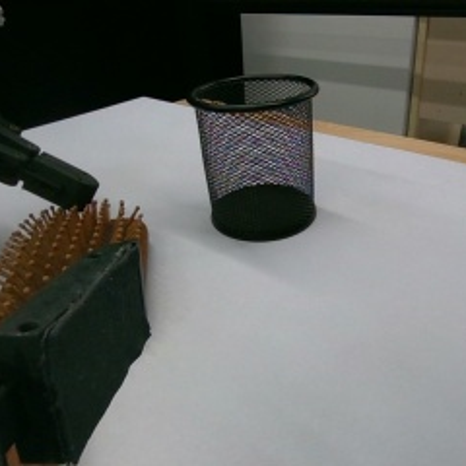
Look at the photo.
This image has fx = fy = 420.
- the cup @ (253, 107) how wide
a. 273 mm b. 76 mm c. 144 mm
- b.
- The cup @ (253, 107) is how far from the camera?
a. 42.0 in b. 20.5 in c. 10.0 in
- c.
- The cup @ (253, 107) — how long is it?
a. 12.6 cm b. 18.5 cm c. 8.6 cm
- a.
